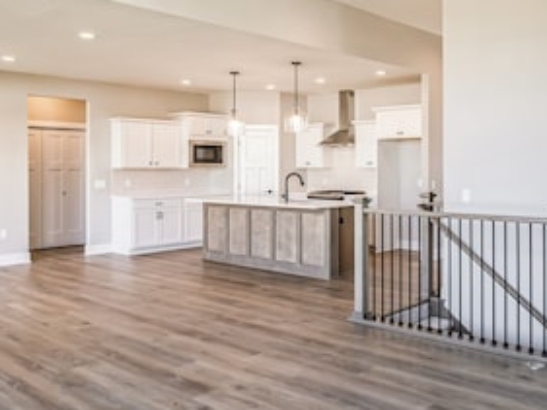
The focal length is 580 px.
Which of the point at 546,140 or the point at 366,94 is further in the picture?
the point at 366,94

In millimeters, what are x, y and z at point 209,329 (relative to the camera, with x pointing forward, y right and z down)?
(5262, -515, 1074)

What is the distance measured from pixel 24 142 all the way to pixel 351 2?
5429 mm

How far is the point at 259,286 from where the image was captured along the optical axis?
700cm

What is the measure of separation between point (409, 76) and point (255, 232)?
3.42m

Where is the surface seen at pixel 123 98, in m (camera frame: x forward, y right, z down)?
(10.20, -2.43, -1.82)

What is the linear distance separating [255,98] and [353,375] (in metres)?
7.49

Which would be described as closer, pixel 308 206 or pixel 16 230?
pixel 308 206

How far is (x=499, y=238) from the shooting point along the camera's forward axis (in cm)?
477

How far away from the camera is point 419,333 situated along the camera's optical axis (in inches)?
185

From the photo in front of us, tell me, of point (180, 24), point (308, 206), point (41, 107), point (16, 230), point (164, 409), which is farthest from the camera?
point (41, 107)

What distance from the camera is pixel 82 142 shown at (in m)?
11.2

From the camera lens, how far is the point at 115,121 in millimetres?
9849

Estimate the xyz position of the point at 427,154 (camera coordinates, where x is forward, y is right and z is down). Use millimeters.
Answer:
(8373, 2319, -758)

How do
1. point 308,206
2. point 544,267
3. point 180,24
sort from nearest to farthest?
point 544,267 → point 180,24 → point 308,206

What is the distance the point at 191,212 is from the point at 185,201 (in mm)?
276

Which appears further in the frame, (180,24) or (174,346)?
(180,24)

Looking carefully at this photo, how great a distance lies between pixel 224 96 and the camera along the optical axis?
10964 millimetres

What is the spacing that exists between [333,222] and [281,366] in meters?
3.44

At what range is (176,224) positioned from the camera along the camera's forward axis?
10263 mm

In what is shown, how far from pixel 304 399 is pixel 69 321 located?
294cm

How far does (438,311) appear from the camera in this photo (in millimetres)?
5354

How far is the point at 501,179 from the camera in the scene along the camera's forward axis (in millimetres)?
4756
